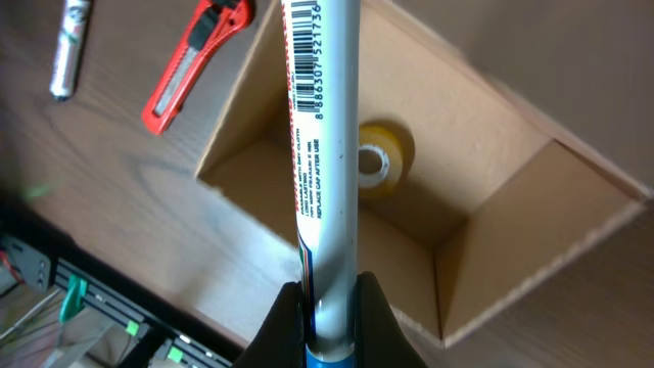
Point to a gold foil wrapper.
No gold foil wrapper in view, so I can't say.

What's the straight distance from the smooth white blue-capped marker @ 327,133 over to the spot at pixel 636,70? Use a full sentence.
Taking depth into account, the smooth white blue-capped marker @ 327,133 and the spot at pixel 636,70 are 19.3 centimeters apart.

